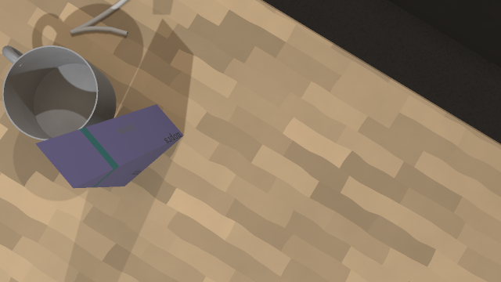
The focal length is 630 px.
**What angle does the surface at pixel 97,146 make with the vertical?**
23 degrees

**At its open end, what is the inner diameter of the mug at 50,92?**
0.085 meters

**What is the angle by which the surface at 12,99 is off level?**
90 degrees

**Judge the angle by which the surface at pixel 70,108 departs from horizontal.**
0 degrees

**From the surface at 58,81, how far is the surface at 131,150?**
0.152 meters

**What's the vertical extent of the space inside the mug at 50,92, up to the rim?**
0.078 meters

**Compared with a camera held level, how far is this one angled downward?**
86 degrees

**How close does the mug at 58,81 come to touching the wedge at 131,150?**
0.012 meters

